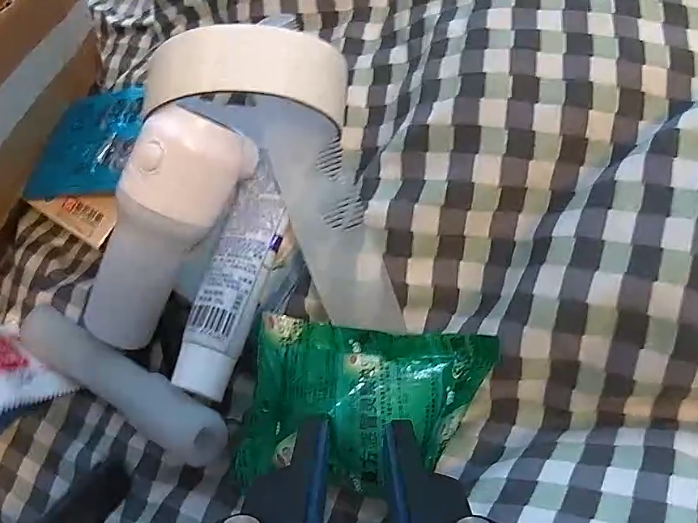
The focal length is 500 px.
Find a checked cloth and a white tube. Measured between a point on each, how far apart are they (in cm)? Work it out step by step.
Checked cloth: at (678, 247), depth ~ 12.0 cm
White tube: at (229, 287), depth ~ 16.7 cm
Offset across the image ~ 13.5 cm
Depth offset = 16.7 - 12.0 = 4.7 cm
Distance = sqrt(offset across the image**2 + depth offset**2) = sqrt(13.5**2 + 4.7**2) = 14.3 cm
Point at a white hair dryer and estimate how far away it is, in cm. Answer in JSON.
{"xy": [168, 214], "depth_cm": 14.5}
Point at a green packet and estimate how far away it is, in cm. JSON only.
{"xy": [363, 384], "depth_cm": 13.0}
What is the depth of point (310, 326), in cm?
14.3
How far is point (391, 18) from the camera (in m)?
0.201
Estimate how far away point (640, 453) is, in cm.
11.5
